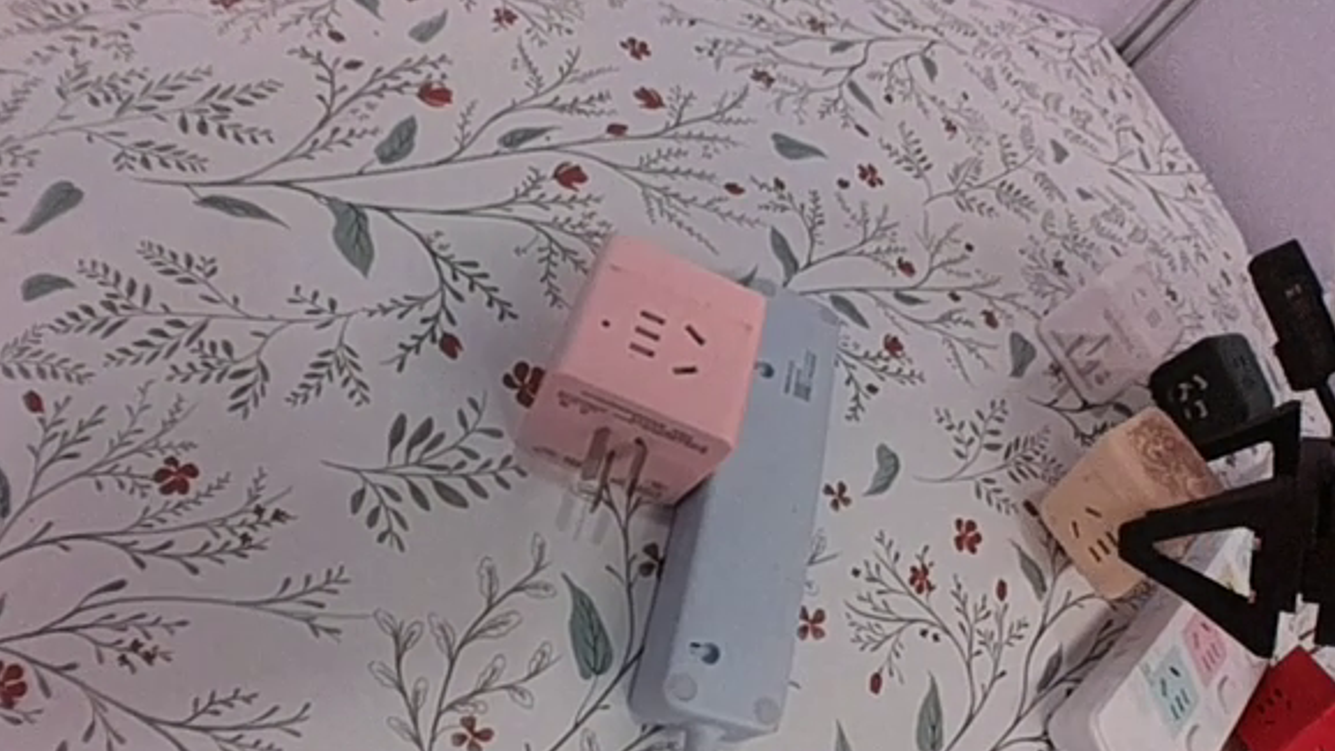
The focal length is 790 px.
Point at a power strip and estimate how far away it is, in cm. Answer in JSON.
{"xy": [721, 629], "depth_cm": 23.8}
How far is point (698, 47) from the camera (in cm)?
39.6
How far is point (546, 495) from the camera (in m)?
0.269
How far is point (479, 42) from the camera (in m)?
0.345
